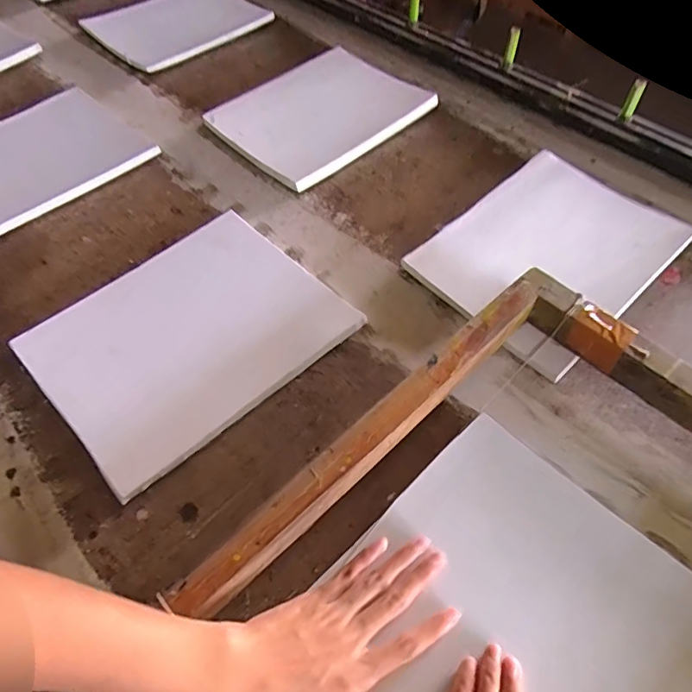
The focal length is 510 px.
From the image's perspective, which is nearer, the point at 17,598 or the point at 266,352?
the point at 17,598

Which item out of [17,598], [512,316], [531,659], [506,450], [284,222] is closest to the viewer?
[17,598]

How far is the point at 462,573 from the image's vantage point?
37.7 centimetres

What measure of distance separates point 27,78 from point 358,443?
2.746 ft

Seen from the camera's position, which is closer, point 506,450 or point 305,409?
point 506,450

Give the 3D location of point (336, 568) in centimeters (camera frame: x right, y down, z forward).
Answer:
(-0.7, 16.5, 37.7)

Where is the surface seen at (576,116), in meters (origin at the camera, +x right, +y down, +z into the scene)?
(0.319, -0.317, 0.703)

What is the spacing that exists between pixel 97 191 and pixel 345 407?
0.43 meters

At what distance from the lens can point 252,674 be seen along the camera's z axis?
0.30 m

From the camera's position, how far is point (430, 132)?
719 millimetres

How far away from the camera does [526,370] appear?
48.4 cm

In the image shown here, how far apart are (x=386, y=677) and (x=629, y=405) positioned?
1.028 feet

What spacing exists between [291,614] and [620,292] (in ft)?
1.46

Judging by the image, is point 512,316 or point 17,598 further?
point 512,316

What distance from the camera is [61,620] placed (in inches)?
10.44

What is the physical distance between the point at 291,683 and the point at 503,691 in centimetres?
13.6

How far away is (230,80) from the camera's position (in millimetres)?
816

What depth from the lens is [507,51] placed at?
28.83 inches

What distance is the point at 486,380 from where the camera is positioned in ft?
1.56

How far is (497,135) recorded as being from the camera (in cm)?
71.1

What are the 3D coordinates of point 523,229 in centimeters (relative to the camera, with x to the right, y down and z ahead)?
(20.2, -13.3, 58.0)

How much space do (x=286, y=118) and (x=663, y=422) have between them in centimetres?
59.9

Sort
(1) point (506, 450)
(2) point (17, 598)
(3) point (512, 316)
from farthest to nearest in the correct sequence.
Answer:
1. (3) point (512, 316)
2. (1) point (506, 450)
3. (2) point (17, 598)
